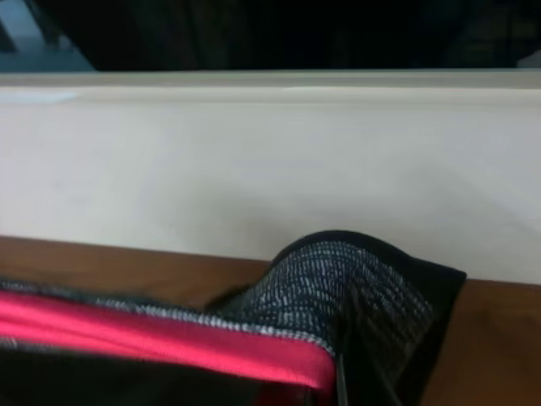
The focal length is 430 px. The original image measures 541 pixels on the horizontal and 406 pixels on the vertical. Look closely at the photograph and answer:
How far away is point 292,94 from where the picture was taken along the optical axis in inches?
23.05

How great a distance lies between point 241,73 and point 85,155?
0.343 meters

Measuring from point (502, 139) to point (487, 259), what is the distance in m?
0.246

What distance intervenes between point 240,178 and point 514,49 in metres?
0.448

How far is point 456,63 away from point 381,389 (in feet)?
1.870

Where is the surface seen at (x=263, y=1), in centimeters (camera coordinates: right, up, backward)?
(-0.7, 26.6, -56.4)

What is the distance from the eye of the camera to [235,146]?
26.68 inches

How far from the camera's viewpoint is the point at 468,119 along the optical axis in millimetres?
532

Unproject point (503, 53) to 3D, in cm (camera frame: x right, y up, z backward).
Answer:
(29.9, 19.3, -51.0)

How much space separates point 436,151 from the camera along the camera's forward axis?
22.76 inches

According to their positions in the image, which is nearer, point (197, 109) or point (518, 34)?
point (518, 34)

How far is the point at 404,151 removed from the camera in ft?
1.949

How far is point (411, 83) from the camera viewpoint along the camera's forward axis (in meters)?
0.534

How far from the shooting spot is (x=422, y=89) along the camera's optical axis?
52.5cm

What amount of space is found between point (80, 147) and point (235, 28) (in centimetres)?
36.5

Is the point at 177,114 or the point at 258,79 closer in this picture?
the point at 258,79

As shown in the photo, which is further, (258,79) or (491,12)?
(258,79)

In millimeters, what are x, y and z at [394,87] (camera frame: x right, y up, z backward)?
(162, 151, -536)

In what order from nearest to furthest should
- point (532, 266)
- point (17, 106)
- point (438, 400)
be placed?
point (438, 400) → point (532, 266) → point (17, 106)

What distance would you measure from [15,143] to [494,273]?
0.891 metres

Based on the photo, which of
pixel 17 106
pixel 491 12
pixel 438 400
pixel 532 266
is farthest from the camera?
pixel 17 106

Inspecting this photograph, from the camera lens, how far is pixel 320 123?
1.984 ft

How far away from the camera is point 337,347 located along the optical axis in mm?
79
